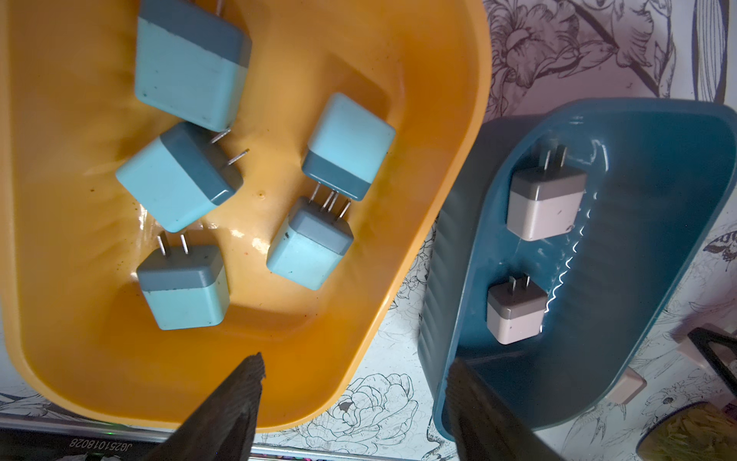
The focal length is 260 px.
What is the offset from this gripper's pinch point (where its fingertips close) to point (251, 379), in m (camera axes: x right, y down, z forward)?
(-0.035, -0.003, -0.010)

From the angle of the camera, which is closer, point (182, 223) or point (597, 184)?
point (182, 223)

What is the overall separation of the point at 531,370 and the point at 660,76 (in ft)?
0.84

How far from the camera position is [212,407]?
7.0 cm

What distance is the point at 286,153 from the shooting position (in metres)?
0.17

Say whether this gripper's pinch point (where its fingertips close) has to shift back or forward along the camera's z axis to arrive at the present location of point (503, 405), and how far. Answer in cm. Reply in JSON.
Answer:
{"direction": "back", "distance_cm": 2.6}

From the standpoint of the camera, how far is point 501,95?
176 millimetres

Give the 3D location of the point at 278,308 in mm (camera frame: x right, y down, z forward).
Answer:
(-65, 62, 209)

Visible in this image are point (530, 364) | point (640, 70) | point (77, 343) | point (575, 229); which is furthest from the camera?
point (530, 364)

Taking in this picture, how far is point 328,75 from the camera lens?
15.3 centimetres

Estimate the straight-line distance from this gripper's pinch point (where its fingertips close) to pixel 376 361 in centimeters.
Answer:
17.9

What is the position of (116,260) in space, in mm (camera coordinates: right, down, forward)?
(-151, 20, 161)

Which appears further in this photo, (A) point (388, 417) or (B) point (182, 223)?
(A) point (388, 417)

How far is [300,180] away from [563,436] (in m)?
0.52

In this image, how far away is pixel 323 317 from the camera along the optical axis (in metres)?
0.20

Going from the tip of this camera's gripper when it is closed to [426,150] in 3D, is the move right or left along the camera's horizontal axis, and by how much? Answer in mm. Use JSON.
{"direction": "right", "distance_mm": 37}

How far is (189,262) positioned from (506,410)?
171 mm

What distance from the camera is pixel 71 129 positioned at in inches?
4.22

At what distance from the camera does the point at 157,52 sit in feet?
0.37

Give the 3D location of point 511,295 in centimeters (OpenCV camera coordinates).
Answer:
(13.6, 5.7, 22.9)

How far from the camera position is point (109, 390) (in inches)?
5.65

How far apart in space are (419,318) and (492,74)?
19.2cm

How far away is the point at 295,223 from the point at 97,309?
0.416 feet

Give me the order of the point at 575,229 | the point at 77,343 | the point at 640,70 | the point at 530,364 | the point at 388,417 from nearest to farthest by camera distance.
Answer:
the point at 77,343, the point at 640,70, the point at 575,229, the point at 530,364, the point at 388,417

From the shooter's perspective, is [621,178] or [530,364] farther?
[530,364]

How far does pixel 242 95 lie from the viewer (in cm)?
14.9

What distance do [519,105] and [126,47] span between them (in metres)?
0.23
